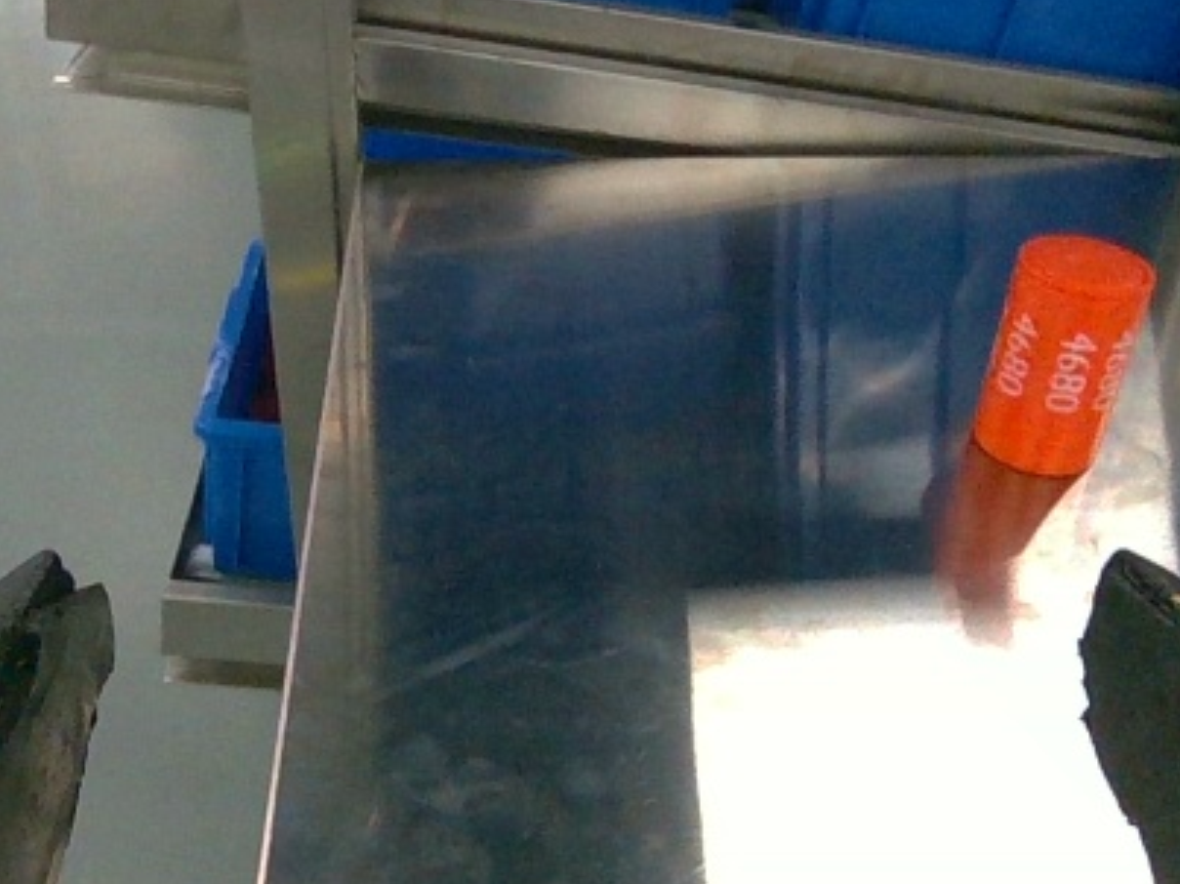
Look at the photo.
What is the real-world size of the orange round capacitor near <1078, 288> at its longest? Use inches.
3.6

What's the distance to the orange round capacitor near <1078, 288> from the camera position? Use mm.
423

